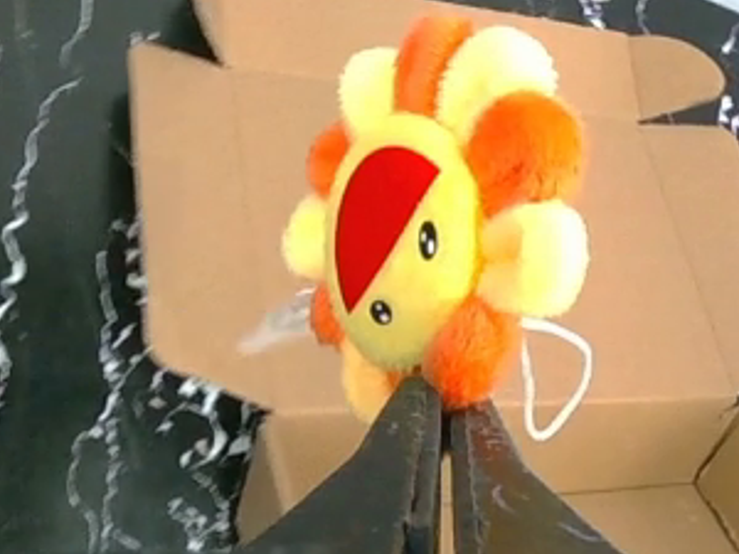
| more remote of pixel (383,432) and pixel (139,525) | pixel (139,525) |
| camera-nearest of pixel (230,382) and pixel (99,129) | pixel (230,382) |
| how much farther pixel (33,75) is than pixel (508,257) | 31cm |
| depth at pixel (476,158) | 13cm |
